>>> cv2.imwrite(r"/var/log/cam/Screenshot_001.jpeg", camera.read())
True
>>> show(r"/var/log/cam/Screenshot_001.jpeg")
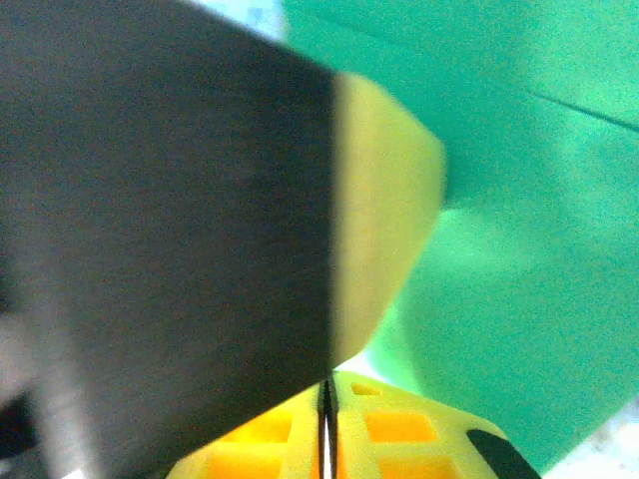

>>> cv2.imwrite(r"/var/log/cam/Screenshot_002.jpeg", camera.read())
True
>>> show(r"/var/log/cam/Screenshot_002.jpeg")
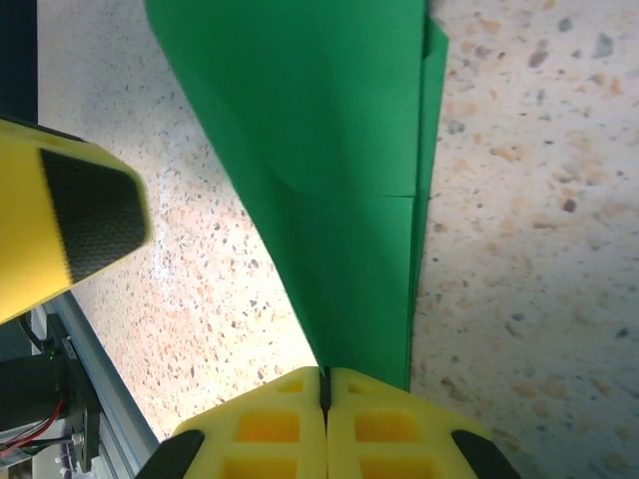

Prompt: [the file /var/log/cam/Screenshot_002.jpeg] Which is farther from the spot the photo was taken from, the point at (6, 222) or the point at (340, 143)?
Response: the point at (340, 143)

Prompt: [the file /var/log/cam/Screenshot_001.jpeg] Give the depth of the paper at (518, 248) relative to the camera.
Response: 72 mm

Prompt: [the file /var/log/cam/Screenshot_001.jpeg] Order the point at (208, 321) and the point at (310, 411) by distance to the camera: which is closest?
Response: the point at (208, 321)

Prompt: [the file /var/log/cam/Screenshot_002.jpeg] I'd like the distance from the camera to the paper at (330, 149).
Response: 106 mm

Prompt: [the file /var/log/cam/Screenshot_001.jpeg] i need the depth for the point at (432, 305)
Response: 85 mm

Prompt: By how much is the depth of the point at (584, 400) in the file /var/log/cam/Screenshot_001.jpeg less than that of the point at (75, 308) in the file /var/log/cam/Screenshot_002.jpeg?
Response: 316 mm

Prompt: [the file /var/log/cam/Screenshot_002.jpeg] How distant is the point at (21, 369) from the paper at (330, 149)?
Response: 399 mm

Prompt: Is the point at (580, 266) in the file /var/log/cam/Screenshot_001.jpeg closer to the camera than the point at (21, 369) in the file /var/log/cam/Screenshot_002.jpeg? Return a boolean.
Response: true

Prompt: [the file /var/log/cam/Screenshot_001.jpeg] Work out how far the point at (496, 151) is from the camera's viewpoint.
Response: 69 mm

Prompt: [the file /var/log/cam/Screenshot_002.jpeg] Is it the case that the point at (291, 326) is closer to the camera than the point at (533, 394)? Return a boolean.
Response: false

